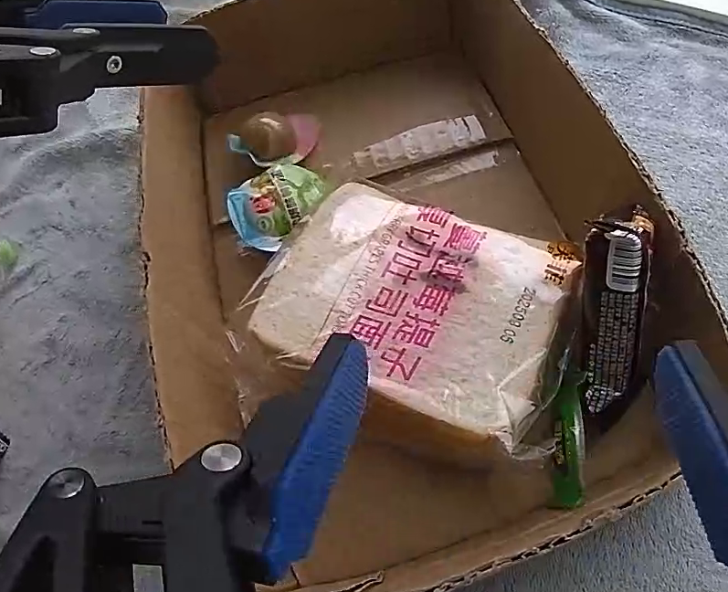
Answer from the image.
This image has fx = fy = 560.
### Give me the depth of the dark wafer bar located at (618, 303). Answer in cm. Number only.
16.0

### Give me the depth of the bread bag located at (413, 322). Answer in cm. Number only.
17.8

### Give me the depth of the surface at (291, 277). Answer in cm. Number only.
20.3

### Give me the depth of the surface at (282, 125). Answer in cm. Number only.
25.5

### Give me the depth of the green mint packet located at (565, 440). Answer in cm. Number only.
16.9

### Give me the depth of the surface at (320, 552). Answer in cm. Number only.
19.4

